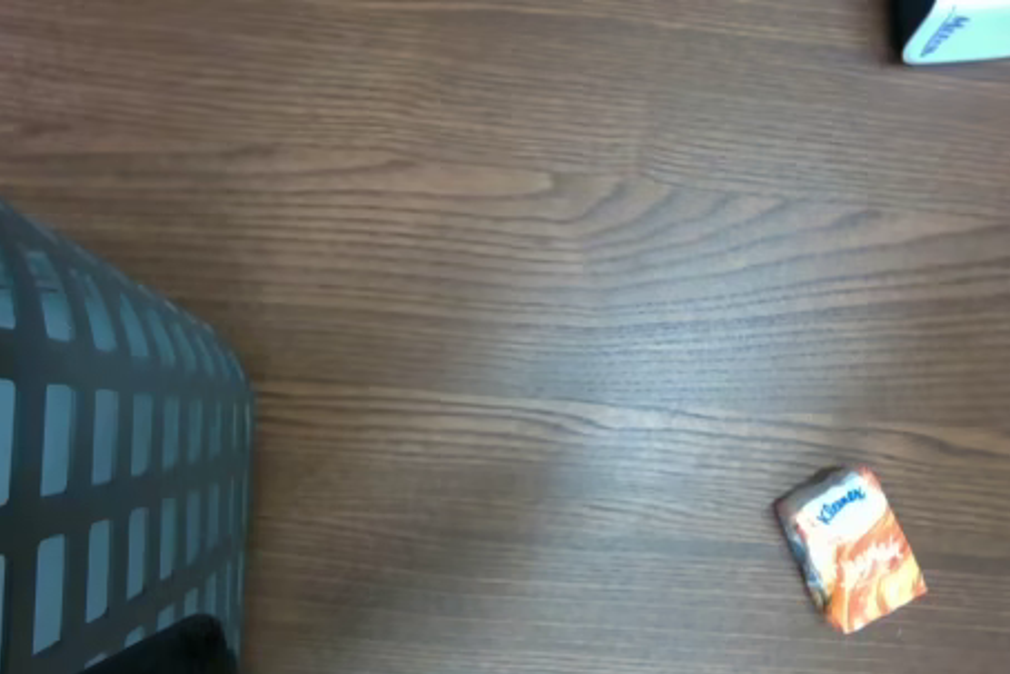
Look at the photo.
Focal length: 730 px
Before I do anything, I need to know how wide the orange packet is.
(A) 1 inch (B) 2 inches

B

Could you tell me how long the orange packet is in the real world?
(A) 6 inches (B) 3 inches (C) 12 inches

B

